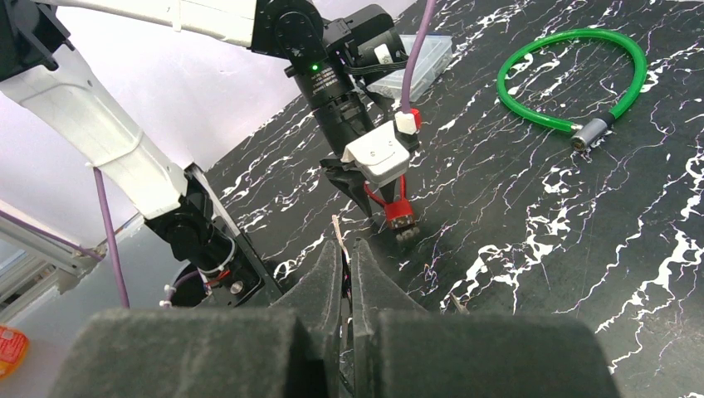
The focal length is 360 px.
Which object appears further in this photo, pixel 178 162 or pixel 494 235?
pixel 178 162

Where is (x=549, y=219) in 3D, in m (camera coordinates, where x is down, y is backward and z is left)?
(0.018, -0.395, -0.217)

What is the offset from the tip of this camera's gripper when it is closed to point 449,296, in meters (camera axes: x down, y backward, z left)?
(0.083, -0.236, -0.112)

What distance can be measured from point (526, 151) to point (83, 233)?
0.829m

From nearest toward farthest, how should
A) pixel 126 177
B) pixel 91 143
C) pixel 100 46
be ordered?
pixel 91 143
pixel 126 177
pixel 100 46

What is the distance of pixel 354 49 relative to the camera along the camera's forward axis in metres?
0.371

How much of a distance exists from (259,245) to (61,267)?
1.497 ft

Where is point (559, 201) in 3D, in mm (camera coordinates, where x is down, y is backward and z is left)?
(-1, -403, -233)

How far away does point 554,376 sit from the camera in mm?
30

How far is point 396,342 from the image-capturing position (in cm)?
3.2

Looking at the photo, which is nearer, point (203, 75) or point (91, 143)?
point (91, 143)

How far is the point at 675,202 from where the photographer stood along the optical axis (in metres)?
0.354

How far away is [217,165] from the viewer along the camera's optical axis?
76.0 cm

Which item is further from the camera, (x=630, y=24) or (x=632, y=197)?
(x=630, y=24)

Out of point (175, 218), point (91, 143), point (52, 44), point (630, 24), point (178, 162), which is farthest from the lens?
point (178, 162)

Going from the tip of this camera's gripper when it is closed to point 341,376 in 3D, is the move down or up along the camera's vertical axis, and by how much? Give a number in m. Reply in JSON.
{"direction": "down", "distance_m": 0.017}

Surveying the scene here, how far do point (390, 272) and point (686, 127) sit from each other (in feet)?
1.214

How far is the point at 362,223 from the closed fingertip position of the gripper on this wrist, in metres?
0.351

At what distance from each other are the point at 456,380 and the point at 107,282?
78.5 cm

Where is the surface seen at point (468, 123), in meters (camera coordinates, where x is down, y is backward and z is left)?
(-0.118, -0.539, -0.174)

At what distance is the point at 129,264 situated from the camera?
0.664 m

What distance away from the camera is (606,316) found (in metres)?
0.318

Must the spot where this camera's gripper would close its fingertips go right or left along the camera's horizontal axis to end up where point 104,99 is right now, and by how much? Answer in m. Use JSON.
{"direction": "left", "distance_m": 0.247}

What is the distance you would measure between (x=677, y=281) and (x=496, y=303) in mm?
153

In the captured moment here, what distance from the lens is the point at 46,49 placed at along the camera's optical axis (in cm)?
30.8

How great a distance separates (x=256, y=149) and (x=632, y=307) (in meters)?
0.643

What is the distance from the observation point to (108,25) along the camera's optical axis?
23.52 inches
